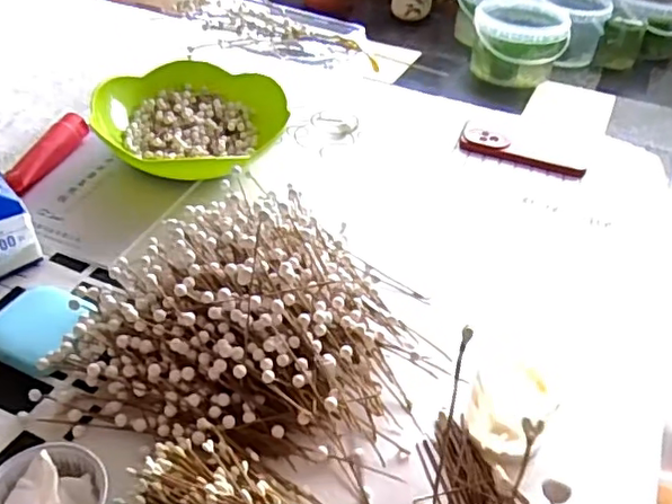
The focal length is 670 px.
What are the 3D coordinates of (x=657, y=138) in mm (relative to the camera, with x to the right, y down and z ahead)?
(865, -307, 1849)

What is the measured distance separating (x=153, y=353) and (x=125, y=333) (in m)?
0.030

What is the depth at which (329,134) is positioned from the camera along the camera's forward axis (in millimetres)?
893

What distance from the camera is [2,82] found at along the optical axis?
896mm

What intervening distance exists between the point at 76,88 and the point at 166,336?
21.12 inches

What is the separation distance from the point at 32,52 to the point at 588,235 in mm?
815

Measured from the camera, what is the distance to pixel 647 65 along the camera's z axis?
2238 millimetres

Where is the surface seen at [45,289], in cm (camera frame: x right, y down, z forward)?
(-27.7, 3.6, 62.0)

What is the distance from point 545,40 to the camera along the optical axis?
1.975m

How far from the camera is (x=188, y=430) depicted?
0.503 meters

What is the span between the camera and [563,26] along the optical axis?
2023mm

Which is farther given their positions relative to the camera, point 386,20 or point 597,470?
point 386,20

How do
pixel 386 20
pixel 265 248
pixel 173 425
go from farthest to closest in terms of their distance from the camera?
pixel 386 20 → pixel 265 248 → pixel 173 425

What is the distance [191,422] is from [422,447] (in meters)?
0.183

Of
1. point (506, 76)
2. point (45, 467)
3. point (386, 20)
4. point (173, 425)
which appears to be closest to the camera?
point (45, 467)

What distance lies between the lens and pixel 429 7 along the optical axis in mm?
2350

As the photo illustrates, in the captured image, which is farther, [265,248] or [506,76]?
[506,76]

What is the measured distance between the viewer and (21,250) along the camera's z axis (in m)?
0.623

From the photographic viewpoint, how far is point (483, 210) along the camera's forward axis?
0.799 meters

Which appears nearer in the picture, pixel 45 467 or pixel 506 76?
pixel 45 467

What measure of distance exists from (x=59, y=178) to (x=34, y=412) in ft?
1.097

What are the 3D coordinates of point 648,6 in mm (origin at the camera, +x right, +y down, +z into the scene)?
(1008, -795, 2220)

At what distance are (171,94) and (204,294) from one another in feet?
1.406
